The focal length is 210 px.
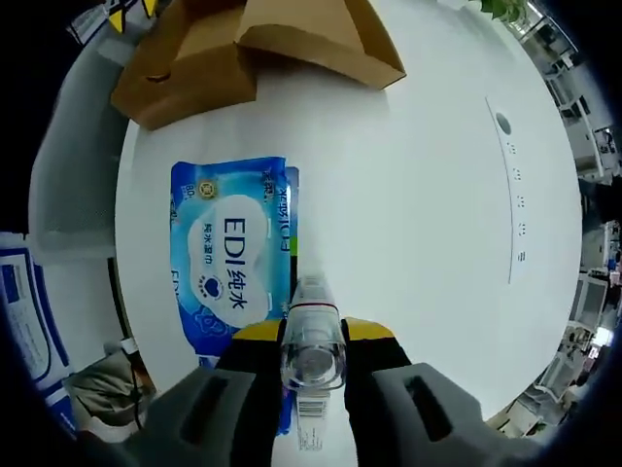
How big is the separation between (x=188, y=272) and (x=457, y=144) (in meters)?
0.322

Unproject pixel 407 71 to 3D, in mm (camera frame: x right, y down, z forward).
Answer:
(126, -208, 186)

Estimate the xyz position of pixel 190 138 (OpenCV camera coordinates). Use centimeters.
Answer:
(-13.9, -10.5, 18.9)

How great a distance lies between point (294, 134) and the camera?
188mm

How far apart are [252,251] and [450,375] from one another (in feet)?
1.035

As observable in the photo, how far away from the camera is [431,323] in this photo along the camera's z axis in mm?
188

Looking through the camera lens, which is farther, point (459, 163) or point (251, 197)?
point (459, 163)

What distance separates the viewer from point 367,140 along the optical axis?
18.7cm

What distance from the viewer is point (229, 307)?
0.154 m

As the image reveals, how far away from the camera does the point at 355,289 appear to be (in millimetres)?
188

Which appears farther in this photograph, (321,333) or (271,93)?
(271,93)

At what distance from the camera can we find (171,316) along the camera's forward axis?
7.50 inches

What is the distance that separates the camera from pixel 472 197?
0.187 meters

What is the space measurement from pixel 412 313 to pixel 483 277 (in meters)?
0.114

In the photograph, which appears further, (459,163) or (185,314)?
(459,163)

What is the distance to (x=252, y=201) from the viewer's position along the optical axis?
5.97 inches

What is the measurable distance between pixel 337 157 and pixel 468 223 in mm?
170
